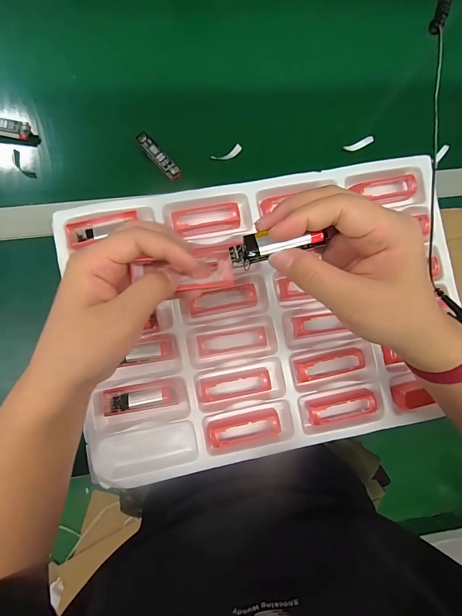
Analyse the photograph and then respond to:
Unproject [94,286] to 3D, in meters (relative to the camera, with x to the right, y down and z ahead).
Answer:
(-0.091, -0.013, 0.214)

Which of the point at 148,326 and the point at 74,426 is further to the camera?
the point at 148,326

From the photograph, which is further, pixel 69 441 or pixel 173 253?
pixel 69 441

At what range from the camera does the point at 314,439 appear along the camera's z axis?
34.8 centimetres

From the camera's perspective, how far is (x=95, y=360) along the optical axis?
211 millimetres

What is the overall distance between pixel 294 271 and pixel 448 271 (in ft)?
0.95

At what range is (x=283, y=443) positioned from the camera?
346 mm

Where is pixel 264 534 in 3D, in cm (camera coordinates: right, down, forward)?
(3.7, 25.2, 33.2)

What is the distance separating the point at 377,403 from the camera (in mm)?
363

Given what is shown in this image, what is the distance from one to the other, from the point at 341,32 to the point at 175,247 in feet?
1.64

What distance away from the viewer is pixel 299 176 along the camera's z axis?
0.39 m

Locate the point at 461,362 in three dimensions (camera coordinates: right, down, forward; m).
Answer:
(0.168, 0.040, 0.222)

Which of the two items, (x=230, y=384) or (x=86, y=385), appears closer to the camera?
(x=86, y=385)

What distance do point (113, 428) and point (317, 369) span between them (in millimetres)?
249

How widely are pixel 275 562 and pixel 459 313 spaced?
1.000 feet

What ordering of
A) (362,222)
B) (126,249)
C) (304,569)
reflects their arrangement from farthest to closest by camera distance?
1. (304,569)
2. (126,249)
3. (362,222)

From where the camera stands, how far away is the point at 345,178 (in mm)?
391

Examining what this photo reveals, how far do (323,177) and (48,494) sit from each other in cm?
44.0

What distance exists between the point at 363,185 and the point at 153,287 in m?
0.30

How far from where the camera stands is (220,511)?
0.35 metres

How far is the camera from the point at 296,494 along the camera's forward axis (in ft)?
1.15

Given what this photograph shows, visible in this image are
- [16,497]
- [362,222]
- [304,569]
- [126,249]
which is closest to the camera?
[362,222]

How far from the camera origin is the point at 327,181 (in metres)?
0.39
